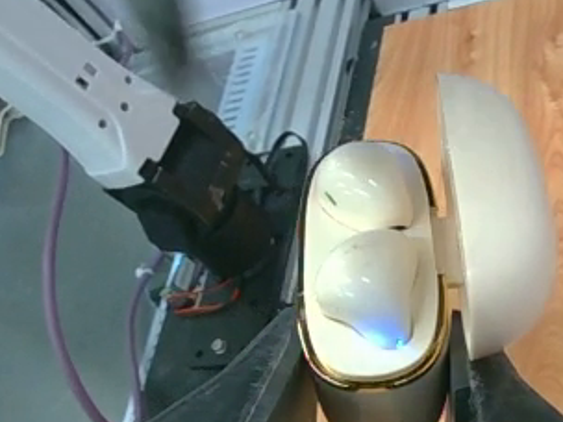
What's the depth to the point at 176,258, in metres?
=> 0.683 metres
Are the camera and the point at 423,176 separated by more than 0.06 metres?
=> yes
Which would the camera see as farther away: the point at 65,221 or the point at 473,178?
=> the point at 65,221
Distance of the point at 230,348 relative to the point at 176,108, in metres?
=> 0.182 metres
distance the point at 176,258 and the point at 473,178
Use metres.
=> 0.584 metres
In terms of depth, which comes first from the camera: the point at 265,73 or the point at 176,108?
=> the point at 176,108
The point at 423,176 and the point at 265,73: distance, in metres?
=> 0.670 metres
Say the depth of the point at 230,348. Use metres.
=> 0.603 metres
